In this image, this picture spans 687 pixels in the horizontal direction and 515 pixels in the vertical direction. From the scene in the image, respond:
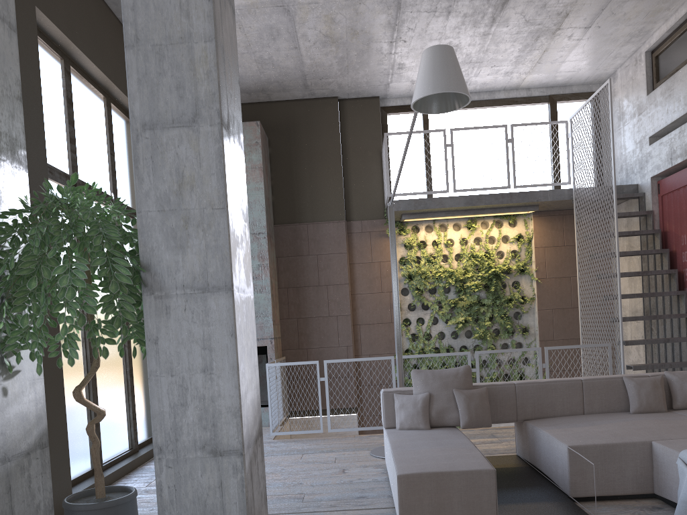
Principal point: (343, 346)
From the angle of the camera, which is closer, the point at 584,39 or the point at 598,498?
the point at 598,498

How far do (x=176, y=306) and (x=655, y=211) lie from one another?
7.84 metres

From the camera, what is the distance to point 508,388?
5477mm

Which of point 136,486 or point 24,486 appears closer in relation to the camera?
point 24,486

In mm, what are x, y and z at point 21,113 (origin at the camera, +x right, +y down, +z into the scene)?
(-1675, -1208, 3057)

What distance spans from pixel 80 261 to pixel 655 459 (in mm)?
4009

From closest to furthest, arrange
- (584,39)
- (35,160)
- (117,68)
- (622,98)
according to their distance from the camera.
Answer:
1. (35,160)
2. (117,68)
3. (584,39)
4. (622,98)

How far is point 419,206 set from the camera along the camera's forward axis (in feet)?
28.6

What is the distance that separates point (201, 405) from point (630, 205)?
8369mm

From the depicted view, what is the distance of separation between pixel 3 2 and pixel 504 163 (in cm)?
810

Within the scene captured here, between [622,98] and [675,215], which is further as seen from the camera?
[622,98]

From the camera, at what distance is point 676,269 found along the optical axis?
25.4 feet

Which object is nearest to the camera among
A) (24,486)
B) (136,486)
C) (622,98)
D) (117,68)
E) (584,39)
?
(24,486)

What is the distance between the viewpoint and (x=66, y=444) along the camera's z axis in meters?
5.01

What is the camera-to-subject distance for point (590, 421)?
511 centimetres

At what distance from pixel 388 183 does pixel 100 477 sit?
6.83 meters

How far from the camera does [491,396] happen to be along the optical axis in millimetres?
5482

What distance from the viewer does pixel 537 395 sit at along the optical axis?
5.47 meters

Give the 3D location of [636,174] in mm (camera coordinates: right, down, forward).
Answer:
(4315, -2527, 8669)

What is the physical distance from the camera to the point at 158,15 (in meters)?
2.55

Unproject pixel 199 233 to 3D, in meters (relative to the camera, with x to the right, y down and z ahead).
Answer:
(-0.63, -0.49, 2.58)

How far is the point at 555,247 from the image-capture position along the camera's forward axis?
949 cm

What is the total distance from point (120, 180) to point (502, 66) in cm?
571
